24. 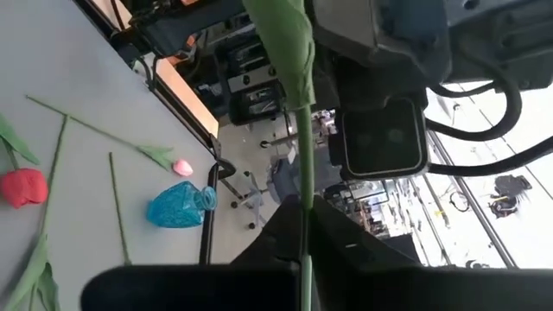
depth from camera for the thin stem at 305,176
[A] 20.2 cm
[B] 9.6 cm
B
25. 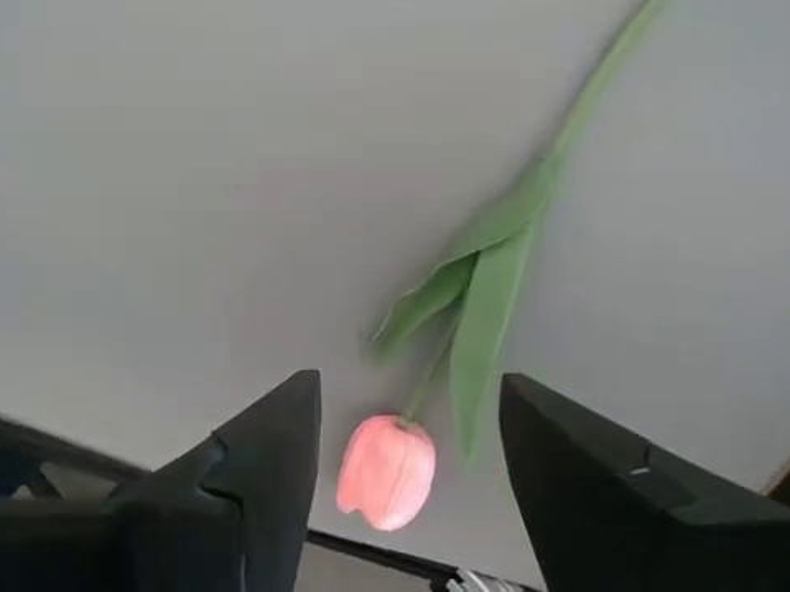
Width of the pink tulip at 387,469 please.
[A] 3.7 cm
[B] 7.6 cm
A
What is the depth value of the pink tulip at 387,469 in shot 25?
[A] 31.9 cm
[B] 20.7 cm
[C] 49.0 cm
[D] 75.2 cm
B
